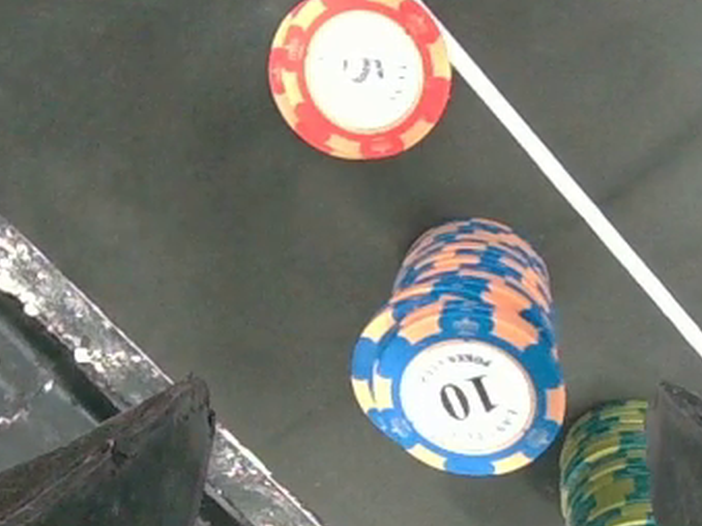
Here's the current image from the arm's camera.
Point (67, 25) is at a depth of 22 cm.
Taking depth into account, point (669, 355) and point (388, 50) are 11 cm apart.
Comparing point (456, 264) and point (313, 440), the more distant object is point (313, 440).
